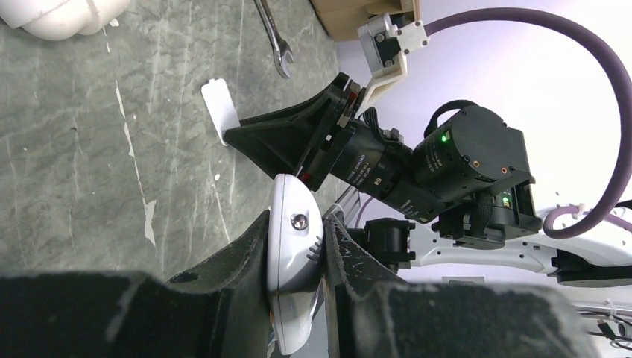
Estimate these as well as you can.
If I'm looking through this camera, how far away is the remote control at (293, 257)? -> 0.11 meters
From where the camera stands, is the spot at pixel (191, 41) or the spot at pixel (324, 51) closer? -> the spot at pixel (191, 41)
Going by depth from the camera, is the spot at pixel (48, 165) the nearer one relative to the spot at pixel (317, 242)? Answer yes or no. -> no
How far is the remote control at (293, 257) located from the spot at pixel (197, 162)? -> 0.20 meters
distance from camera to the spot at pixel (197, 162)? -> 0.28 meters
